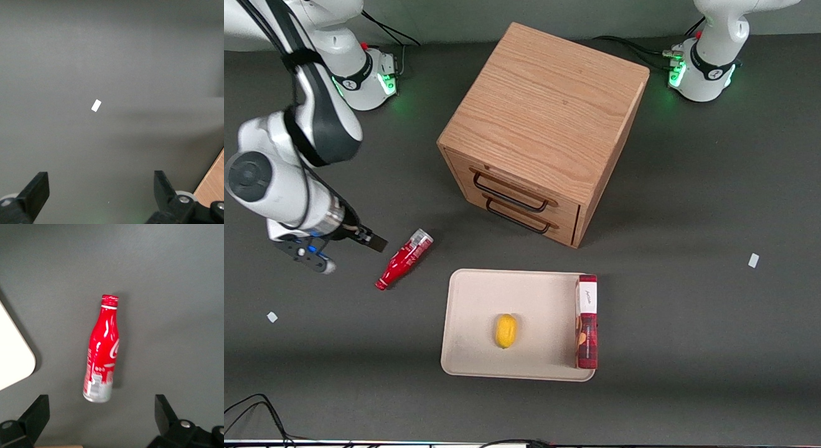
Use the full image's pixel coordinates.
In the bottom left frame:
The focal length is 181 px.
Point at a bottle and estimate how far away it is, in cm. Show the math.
Pixel: (102, 350)
Endpoints: (94, 402), (111, 295)
Apparent size = sqrt((111 - 94)^2 + (402 - 295)^2) = 108 px
Physical size ≈ 18.6 cm
Depth = focal length * physical size / apparent size = 181 * 18.6 / 108 = 31.2 cm
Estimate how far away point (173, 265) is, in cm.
31.5
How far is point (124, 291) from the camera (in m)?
0.33
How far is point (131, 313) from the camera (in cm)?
33.3
